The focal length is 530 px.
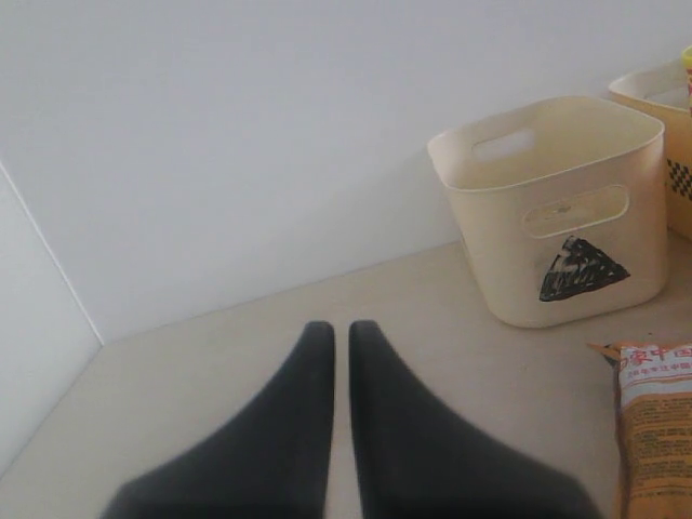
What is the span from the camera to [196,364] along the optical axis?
2.008ft

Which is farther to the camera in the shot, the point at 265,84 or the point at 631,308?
the point at 265,84

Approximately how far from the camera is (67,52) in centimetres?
61.0

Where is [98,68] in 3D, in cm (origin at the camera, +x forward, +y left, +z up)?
(61.6, 28.1, 19.1)

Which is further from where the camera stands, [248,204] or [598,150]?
[248,204]

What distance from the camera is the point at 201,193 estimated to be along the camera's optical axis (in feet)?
2.219

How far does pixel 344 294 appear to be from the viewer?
0.659m

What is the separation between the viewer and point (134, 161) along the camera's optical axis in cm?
66.1

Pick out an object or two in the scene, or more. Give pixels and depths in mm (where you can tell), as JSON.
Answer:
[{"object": "orange-brown bag", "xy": [654, 434], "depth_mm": 297}, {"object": "triangle bin", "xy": [562, 207]}]

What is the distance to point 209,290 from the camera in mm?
736

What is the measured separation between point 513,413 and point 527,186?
169 millimetres

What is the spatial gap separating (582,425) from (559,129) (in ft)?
1.197

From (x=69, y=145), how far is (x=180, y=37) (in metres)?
0.195

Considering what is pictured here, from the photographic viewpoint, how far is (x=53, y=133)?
64.9 centimetres

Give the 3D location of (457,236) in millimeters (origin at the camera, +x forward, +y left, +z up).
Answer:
(697, -149, -2)

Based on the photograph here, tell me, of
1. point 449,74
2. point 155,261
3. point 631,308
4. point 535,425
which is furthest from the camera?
point 155,261

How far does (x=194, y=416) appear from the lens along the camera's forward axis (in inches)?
20.38

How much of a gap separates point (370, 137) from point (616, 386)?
15.56 inches
